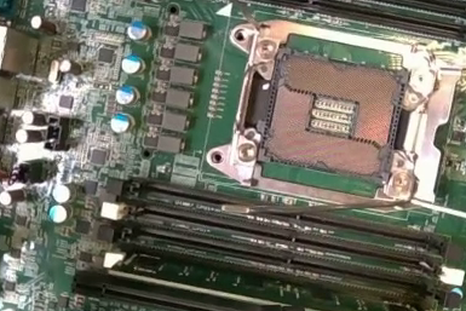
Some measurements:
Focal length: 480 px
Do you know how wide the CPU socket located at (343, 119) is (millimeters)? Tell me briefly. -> 86 millimetres
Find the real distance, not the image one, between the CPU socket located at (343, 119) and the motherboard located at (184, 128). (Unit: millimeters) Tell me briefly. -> Roughly 71 millimetres.
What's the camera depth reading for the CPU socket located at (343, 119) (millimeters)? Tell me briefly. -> 216 millimetres, roughly.
